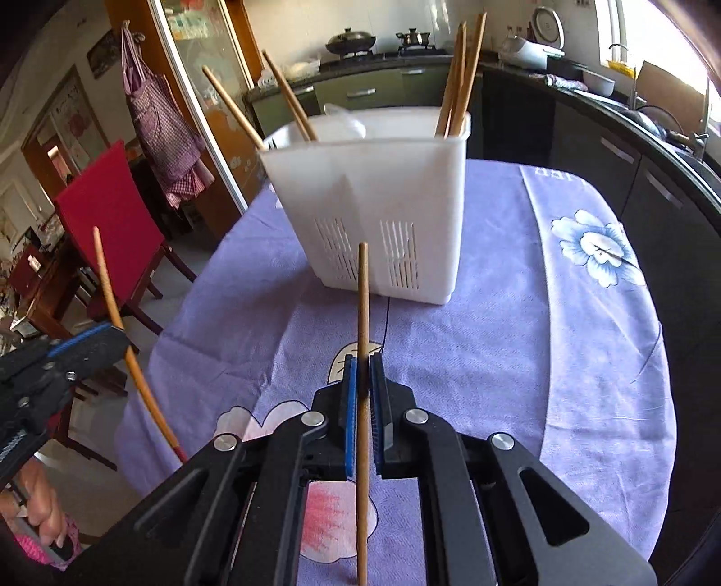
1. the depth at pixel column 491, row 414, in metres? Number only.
0.180
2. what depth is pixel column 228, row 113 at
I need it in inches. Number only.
43.3
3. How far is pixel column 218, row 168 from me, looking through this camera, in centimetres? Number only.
103.6
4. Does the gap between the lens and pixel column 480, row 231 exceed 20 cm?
Yes.
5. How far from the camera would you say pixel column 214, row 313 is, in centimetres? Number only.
30.3
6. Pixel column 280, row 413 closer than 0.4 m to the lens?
Yes.
